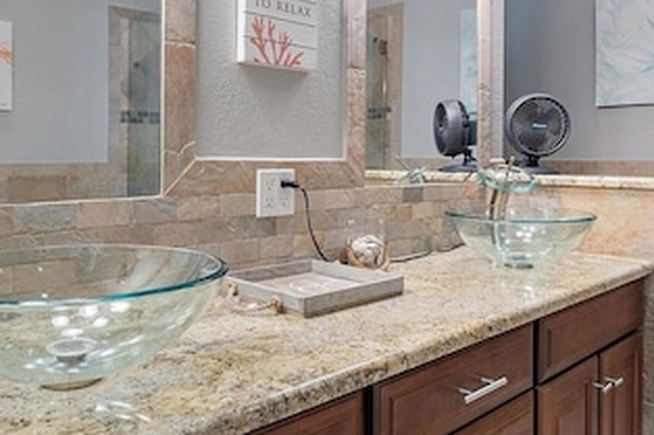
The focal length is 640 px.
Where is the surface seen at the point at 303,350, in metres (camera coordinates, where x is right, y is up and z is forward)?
(-0.04, -0.21, 1.07)

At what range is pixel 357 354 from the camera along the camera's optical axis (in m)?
1.04

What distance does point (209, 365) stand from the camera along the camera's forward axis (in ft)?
3.27

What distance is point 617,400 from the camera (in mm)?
1764

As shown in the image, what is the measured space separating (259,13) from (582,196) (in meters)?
1.18

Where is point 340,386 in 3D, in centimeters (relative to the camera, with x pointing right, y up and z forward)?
(2, -24, 96)

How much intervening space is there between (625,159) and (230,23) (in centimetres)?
219

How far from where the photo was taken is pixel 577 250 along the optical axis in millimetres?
2032

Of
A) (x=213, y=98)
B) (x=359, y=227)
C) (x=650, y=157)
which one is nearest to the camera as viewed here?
(x=213, y=98)

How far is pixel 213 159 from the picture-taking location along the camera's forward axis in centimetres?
151

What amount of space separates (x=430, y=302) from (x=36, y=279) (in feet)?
2.53

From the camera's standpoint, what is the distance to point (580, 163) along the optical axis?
10.2ft

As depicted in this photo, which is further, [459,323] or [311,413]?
[459,323]

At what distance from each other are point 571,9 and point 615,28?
264 mm

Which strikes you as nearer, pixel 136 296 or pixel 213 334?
pixel 136 296

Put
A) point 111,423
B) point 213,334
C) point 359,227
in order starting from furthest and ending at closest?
point 359,227
point 213,334
point 111,423

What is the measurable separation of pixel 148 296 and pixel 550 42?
9.44 ft

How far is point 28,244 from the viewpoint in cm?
122

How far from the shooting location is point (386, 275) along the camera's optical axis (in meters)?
1.52

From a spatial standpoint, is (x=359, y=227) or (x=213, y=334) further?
(x=359, y=227)

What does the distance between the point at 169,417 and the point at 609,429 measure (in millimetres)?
1344

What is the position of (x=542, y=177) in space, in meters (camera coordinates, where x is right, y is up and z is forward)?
(0.72, 0.14, 2.09)

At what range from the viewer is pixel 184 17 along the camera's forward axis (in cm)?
141
